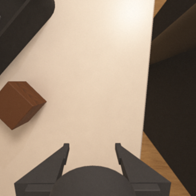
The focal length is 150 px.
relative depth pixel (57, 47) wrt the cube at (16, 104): 3.9 cm
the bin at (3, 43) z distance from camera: 21.2 cm
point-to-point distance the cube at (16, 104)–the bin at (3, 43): 8.8 cm
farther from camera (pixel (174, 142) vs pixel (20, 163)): pixel (174, 142)
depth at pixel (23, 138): 27.8 cm
